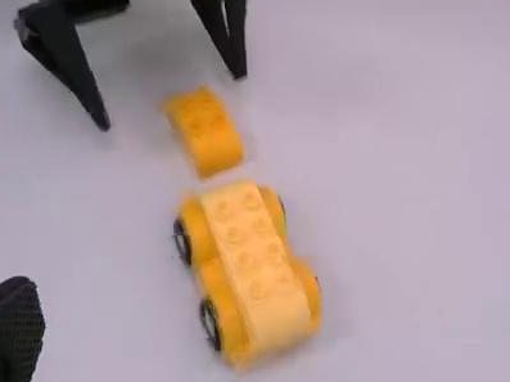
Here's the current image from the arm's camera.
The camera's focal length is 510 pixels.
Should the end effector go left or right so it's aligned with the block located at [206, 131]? left
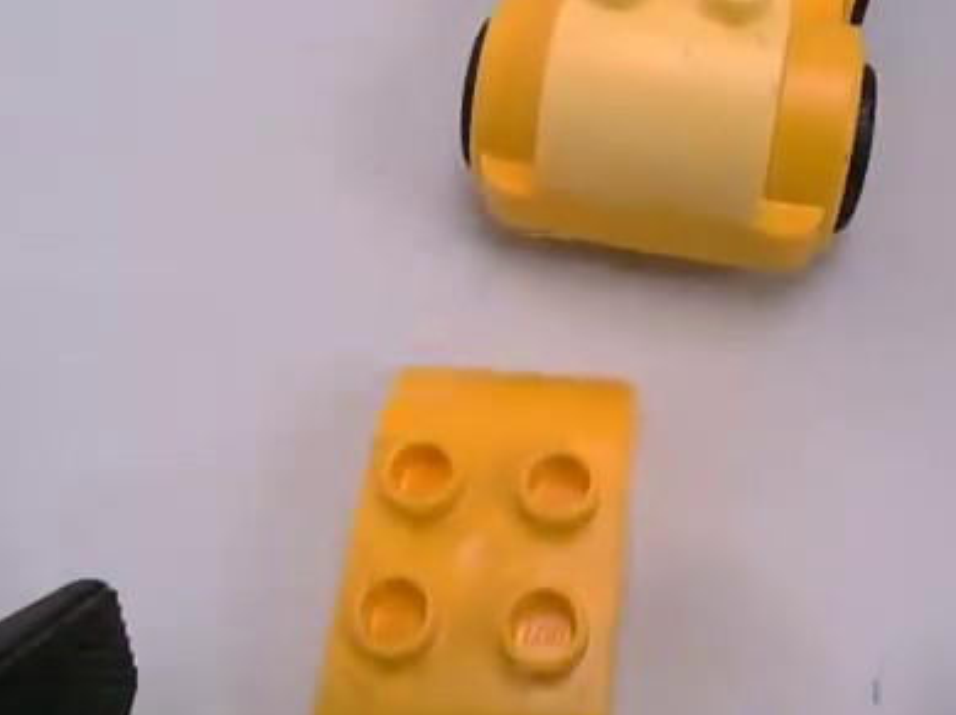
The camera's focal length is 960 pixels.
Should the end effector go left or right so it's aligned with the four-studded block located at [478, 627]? left
